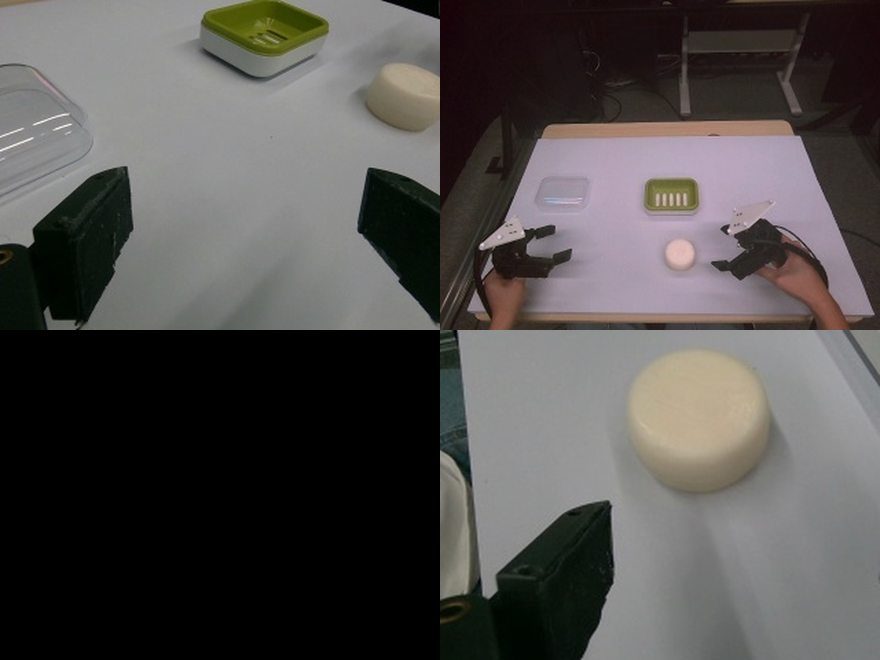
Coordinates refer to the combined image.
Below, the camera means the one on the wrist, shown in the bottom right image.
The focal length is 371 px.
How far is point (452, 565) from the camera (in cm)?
26.0
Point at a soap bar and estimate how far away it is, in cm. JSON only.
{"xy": [700, 419], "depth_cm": 15.3}
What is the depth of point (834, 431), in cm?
19.5
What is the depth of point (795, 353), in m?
0.217
